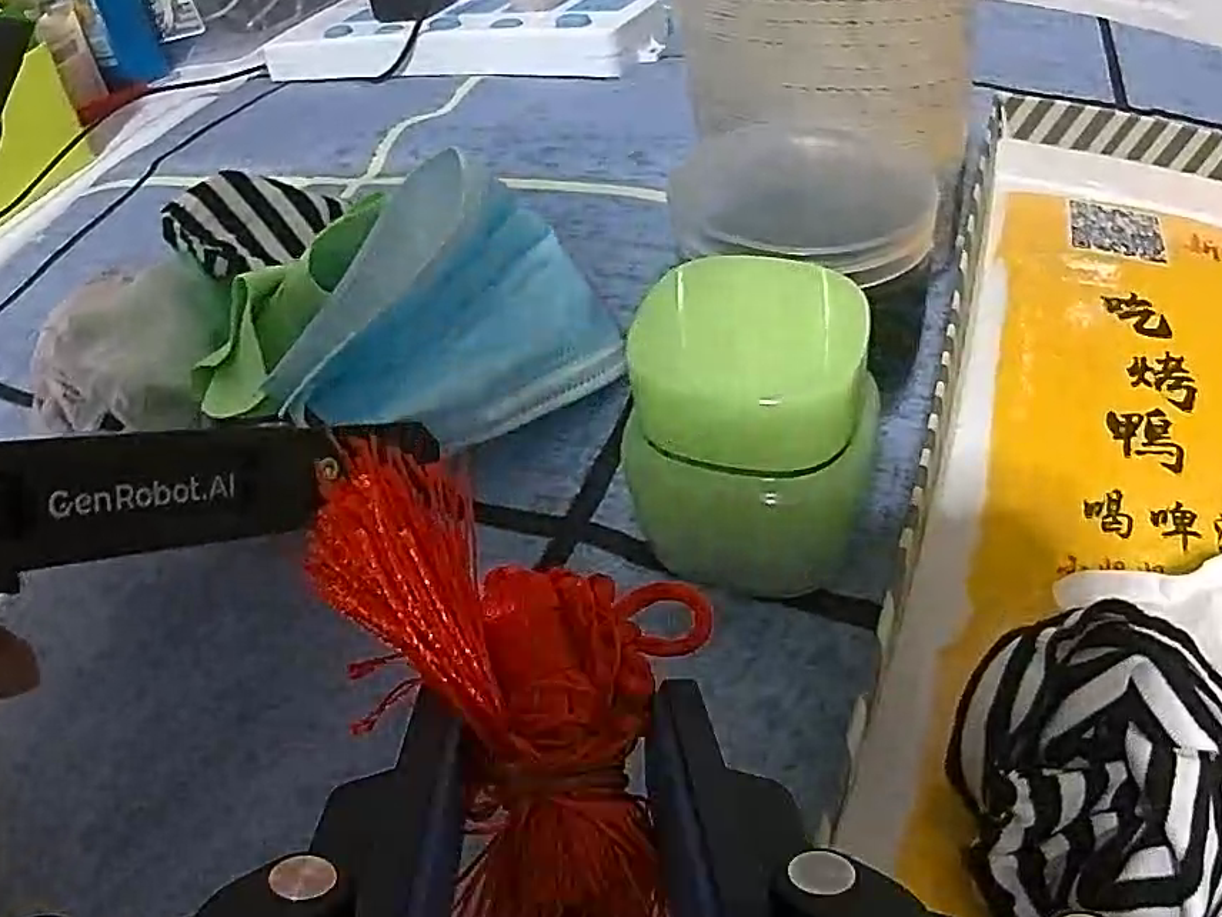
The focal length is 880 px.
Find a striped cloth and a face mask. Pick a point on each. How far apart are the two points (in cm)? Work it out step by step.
Striped cloth: pixel (233, 222), depth ≈ 24.8 cm
Face mask: pixel (463, 317), depth ≈ 22.1 cm
Gap across the image ≈ 8.4 cm
Depth gap = 24.8 - 22.1 = 2.7 cm
Distance = √(gap across the image² + depth gap²) = √(8.4² + 2.7²) = 8.8 cm
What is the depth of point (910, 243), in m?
0.185
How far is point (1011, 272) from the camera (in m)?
0.251
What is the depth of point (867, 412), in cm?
17.2
